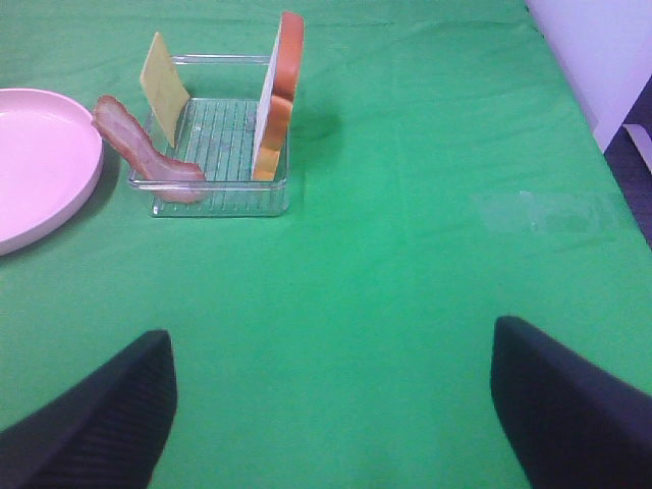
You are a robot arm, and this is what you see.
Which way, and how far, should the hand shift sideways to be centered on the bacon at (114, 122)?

16.6 cm to the left

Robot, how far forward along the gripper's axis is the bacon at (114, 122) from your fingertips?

32.3 cm

